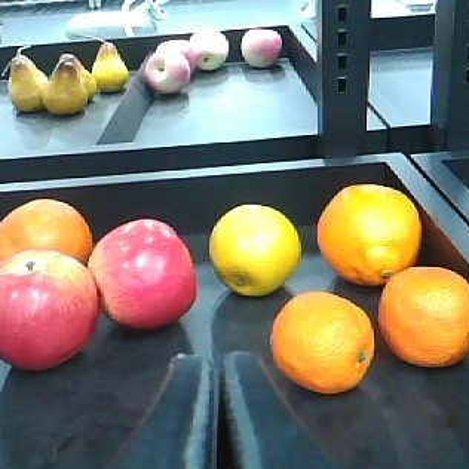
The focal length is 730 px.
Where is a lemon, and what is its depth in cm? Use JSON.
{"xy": [254, 241], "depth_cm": 65.7}
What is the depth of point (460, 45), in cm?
78.0
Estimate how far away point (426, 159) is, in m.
0.798
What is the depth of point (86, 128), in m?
1.227
